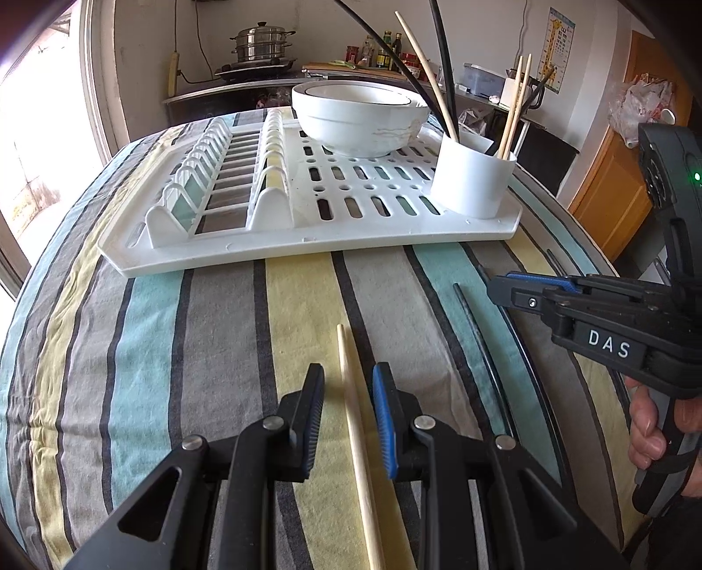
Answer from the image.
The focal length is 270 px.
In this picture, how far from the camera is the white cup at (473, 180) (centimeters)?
18.1 centimeters
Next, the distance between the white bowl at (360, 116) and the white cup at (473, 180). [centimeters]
11.2 centimeters
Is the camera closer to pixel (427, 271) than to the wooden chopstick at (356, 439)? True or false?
false
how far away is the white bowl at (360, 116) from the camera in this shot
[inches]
7.8 inches
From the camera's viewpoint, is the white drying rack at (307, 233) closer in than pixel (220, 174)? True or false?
true
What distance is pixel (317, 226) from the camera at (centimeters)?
18.0 centimeters
